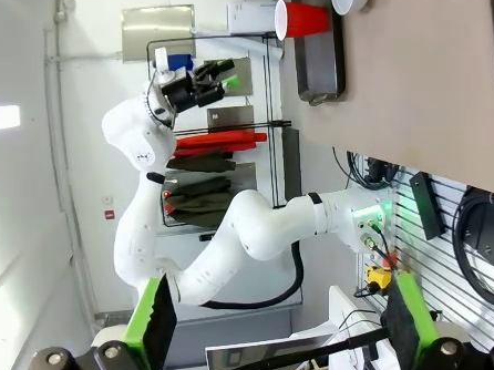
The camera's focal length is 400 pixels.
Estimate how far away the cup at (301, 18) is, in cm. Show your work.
Real size ≈ 7.7 cm
Edges: (301, 3), (301, 36)
Apparent size = 36 − 3 = 33 px
Depth = focal length × real size ÷ apparent size = 400 × 7.7 ÷ 33 = 93.3 cm
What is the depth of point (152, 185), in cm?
93.0
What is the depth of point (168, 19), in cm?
426.7
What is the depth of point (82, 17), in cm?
404.0
